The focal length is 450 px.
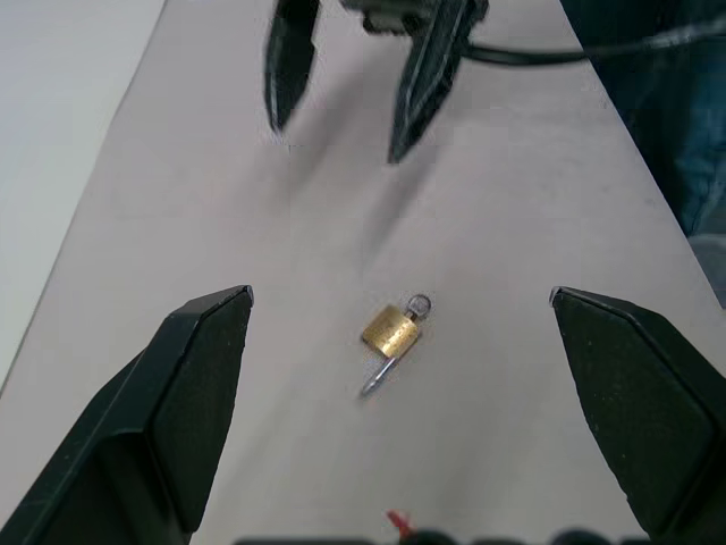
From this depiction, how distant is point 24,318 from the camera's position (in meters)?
0.269

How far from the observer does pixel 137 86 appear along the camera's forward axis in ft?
1.304

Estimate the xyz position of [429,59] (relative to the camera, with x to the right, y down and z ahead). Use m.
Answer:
(0.025, -0.081, 0.168)

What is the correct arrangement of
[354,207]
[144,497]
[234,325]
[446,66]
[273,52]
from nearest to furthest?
[144,497]
[234,325]
[446,66]
[273,52]
[354,207]

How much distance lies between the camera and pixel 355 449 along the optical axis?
201 mm

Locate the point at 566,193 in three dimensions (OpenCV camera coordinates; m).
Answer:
(0.119, -0.047, 0.261)

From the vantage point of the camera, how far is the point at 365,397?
214mm

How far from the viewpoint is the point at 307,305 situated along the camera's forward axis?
0.806ft

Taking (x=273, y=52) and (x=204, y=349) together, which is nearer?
(x=204, y=349)

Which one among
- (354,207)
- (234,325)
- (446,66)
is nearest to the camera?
(234,325)

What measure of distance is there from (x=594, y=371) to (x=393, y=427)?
5.16 inches

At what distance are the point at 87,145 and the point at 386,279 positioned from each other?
281 mm

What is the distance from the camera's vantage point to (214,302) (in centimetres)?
8.5

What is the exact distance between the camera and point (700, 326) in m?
0.211

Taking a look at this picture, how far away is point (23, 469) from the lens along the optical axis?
0.220 m

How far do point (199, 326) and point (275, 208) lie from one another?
222 millimetres

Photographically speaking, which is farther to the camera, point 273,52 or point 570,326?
point 273,52

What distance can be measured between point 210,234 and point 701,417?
0.271 metres

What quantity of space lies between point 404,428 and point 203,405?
144 millimetres

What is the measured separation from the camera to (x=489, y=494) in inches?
6.74

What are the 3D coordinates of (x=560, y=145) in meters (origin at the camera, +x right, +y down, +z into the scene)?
(0.125, -0.081, 0.280)

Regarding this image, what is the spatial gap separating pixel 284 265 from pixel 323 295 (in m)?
0.034

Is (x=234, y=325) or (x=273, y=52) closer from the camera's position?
(x=234, y=325)
